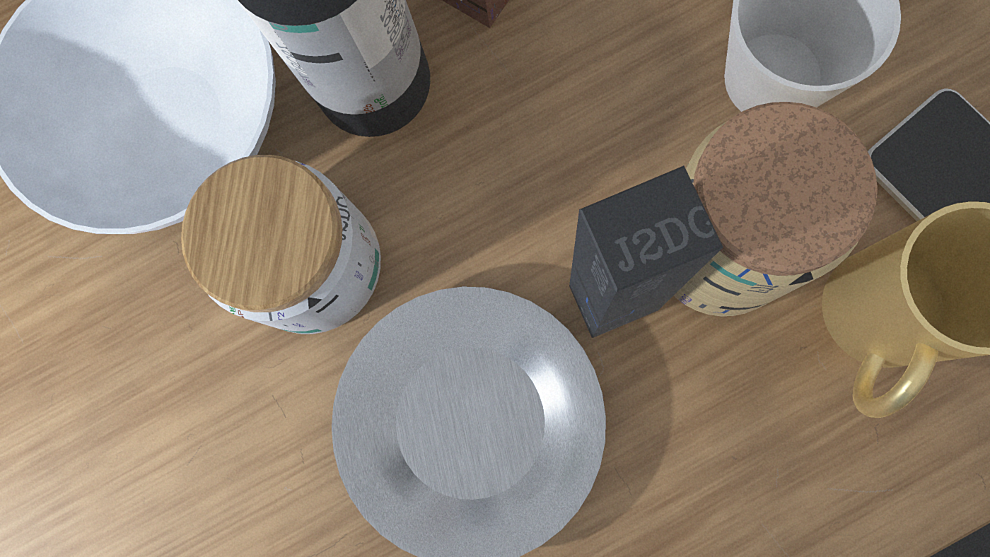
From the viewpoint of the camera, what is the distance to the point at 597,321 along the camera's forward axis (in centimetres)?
40.6

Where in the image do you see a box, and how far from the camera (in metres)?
(639,250), 0.297 metres

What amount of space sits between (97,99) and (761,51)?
431 mm

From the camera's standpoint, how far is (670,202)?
299 mm

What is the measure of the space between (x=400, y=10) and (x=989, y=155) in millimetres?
356

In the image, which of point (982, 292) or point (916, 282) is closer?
point (982, 292)

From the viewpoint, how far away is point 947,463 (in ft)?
1.49

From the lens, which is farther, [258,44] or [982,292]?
[258,44]

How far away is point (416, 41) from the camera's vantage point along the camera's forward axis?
0.46 metres

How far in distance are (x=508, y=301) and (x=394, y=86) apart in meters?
0.14

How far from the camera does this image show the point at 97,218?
0.48m

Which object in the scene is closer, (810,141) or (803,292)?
(810,141)

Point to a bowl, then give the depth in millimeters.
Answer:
[128,106], 524 millimeters

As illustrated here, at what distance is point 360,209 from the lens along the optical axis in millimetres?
505

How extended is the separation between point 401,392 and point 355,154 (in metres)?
0.16

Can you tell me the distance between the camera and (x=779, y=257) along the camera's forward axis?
340mm

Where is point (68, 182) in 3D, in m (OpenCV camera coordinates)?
(-0.268, -0.061, 0.499)

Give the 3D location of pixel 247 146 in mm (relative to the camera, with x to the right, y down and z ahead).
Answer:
(-155, -83, 498)

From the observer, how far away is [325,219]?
40.5cm
